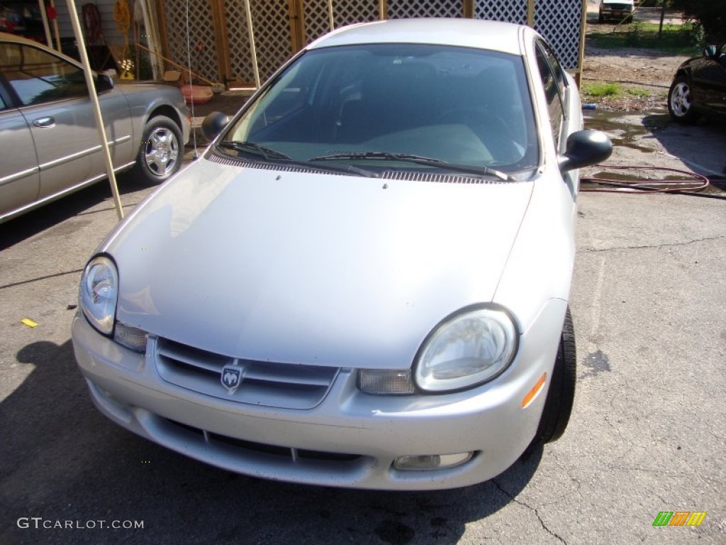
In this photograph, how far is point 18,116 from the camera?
4.77 m

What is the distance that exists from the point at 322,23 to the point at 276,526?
409 inches

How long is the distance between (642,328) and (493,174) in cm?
160

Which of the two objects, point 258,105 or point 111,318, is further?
point 258,105

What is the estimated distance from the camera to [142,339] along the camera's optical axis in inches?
92.4

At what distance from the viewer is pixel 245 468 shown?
222 centimetres

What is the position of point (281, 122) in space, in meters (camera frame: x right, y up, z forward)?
(-0.44, 0.81, 3.50)

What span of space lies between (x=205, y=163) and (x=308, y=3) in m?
8.81

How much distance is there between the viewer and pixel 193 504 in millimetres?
2502

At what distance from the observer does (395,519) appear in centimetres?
244

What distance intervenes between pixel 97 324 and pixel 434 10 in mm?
10298

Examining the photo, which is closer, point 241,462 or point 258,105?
point 241,462

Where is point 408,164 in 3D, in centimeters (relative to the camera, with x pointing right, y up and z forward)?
(21, 50, 297)

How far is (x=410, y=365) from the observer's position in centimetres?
207

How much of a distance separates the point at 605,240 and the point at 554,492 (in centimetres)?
301

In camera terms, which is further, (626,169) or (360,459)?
(626,169)

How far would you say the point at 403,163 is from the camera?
117 inches

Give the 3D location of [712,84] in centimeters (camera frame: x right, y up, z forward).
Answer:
(459, 247, 848)

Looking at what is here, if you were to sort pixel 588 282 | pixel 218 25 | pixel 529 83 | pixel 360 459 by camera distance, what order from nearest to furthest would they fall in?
pixel 360 459
pixel 529 83
pixel 588 282
pixel 218 25

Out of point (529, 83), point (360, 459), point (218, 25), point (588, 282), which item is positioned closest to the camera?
point (360, 459)

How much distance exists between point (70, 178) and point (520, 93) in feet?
12.5

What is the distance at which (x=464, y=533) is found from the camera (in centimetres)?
238

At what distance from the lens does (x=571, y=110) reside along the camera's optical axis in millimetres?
4684
